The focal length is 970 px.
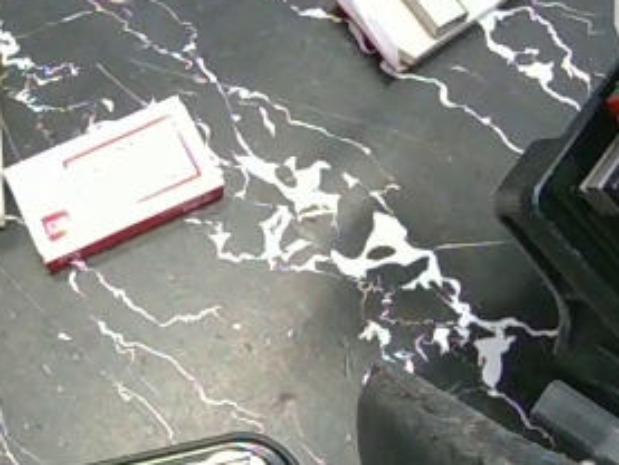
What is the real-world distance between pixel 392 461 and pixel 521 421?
0.205 meters

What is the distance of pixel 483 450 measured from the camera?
0.359 feet

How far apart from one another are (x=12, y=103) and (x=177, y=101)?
64 millimetres

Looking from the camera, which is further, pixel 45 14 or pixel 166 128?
pixel 45 14

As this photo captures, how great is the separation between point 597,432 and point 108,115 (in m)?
0.198

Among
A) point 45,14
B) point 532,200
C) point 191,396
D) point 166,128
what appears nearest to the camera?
point 532,200

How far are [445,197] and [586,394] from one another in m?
0.080

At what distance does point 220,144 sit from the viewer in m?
0.353

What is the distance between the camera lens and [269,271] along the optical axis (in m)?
0.337

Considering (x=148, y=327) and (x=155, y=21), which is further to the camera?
(x=155, y=21)

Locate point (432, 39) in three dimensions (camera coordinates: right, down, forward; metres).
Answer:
(0.043, -0.071, 0.373)

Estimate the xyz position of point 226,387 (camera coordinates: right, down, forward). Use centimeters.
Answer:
(-2.8, 5.2, 32.1)

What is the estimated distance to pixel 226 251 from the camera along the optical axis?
338mm

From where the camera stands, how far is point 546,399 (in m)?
0.330

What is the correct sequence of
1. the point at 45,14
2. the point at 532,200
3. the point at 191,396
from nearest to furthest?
the point at 532,200
the point at 191,396
the point at 45,14

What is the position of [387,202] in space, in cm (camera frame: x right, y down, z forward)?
(2.6, -1.0, 35.1)

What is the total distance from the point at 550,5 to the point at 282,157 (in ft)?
0.391

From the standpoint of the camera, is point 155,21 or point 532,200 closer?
point 532,200

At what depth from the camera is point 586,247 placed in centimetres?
23.1

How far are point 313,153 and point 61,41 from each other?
0.345 ft

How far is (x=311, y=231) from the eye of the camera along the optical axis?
1.130 ft

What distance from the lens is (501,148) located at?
0.363m

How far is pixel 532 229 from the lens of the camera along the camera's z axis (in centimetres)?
23.2
